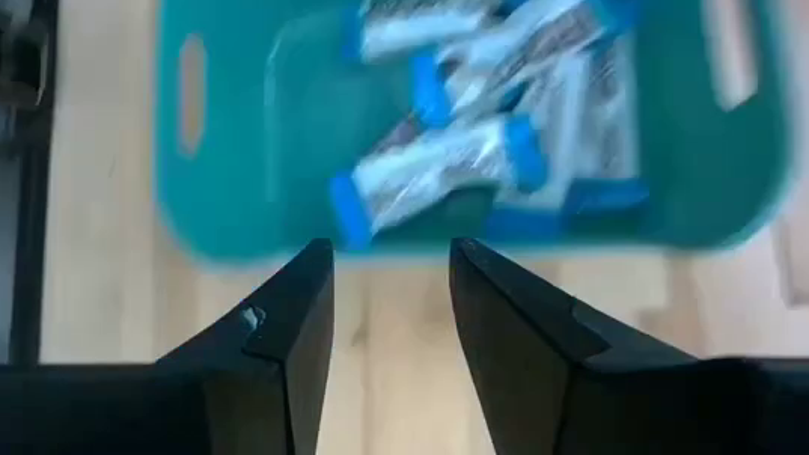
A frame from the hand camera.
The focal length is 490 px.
Prompt: Looking at this photo, what's the depth of the teal tray at [308, 116]? Roughly is fine. Write numbers in words.
Response: Ten inches

Prompt: In order to align with the teal tray at [308, 116], should the arm translate left or right?
Response: Left

